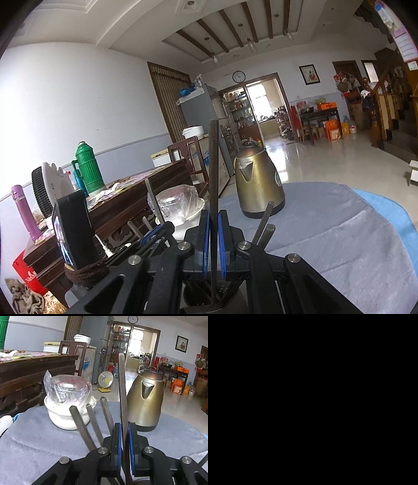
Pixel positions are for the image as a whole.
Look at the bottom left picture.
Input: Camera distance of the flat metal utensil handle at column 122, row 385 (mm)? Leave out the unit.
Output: 123
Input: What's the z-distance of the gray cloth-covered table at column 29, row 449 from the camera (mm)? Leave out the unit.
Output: 279
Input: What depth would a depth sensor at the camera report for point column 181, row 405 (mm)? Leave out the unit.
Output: 2639
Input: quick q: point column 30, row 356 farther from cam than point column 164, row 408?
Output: nope
